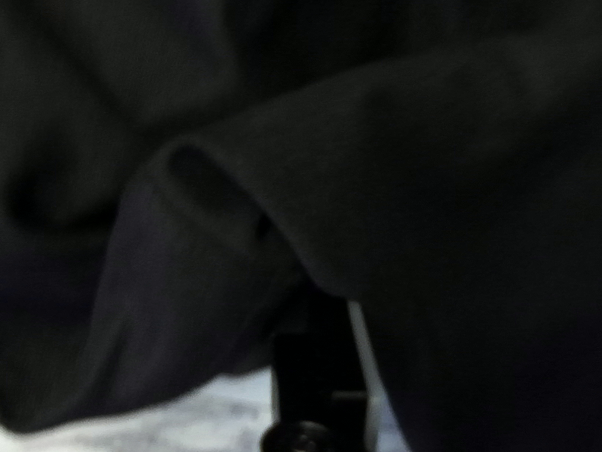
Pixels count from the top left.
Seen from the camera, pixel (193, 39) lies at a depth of 5.5 inches.
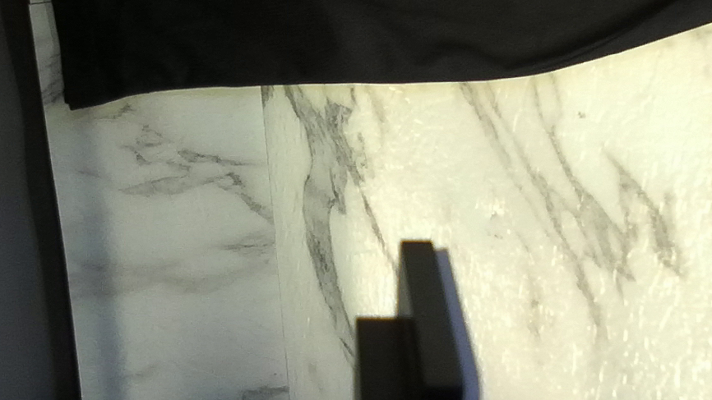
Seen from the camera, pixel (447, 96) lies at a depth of 21.8 inches.
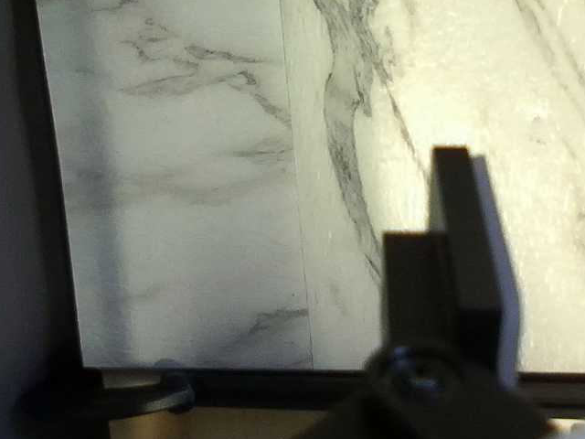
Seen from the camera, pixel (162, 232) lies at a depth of 24.6 inches.
